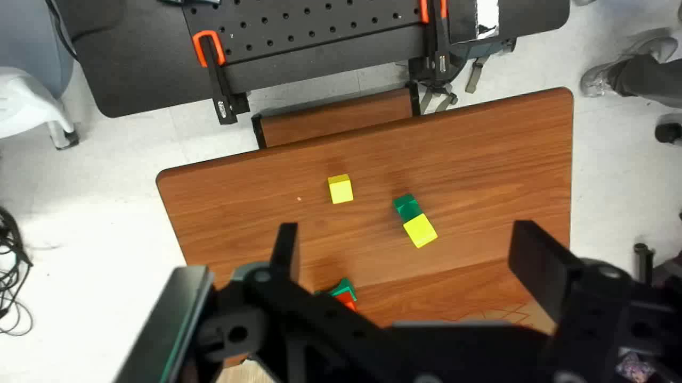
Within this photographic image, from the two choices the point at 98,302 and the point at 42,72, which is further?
the point at 98,302

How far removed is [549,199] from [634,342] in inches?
21.21

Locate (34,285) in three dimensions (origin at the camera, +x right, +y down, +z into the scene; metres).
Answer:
(-1.134, 0.345, 1.446)

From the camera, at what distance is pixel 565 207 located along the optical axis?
606mm

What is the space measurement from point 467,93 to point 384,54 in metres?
0.953

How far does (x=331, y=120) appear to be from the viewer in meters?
1.082

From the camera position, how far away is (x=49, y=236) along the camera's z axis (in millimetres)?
1385

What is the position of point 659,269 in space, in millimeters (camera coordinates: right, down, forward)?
(1332, 325, 1641)

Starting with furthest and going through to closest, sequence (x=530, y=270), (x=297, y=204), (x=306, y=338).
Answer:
1. (x=297, y=204)
2. (x=530, y=270)
3. (x=306, y=338)

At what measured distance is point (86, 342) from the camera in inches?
61.00

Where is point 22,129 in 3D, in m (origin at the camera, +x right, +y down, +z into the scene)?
(-0.603, -0.120, 0.740)

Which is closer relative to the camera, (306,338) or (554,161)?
(306,338)

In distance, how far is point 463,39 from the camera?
18.53 inches

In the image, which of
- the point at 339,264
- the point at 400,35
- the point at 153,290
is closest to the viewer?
the point at 400,35

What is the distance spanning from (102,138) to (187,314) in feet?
4.632

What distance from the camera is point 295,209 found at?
0.577 m

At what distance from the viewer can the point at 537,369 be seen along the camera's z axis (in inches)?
2.86

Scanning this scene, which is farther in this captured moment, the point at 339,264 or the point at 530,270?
the point at 339,264

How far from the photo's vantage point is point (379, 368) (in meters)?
0.071

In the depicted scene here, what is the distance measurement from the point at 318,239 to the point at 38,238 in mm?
1304

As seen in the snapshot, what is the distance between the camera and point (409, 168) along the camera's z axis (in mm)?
567

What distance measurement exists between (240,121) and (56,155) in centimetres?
60.5

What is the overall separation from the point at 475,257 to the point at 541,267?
51.9 cm
